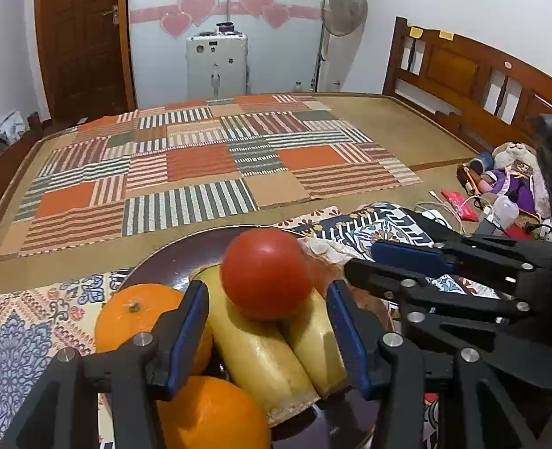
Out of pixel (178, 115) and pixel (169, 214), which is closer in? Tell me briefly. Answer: Checking pixel (178, 115) against pixel (169, 214), the one with less depth is pixel (169, 214).
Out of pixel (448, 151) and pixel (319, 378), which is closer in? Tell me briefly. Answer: Checking pixel (448, 151) against pixel (319, 378), the one with less depth is pixel (319, 378).
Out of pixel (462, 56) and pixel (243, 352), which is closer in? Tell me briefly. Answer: Checking pixel (462, 56) against pixel (243, 352), the one with less depth is pixel (243, 352).
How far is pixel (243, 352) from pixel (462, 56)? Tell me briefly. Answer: The real-world distance between pixel (243, 352) and pixel (462, 56) is approximately 146.9 centimetres.
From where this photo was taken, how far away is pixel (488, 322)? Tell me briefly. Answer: The range from the camera to pixel (488, 322) is 8.7 centimetres.
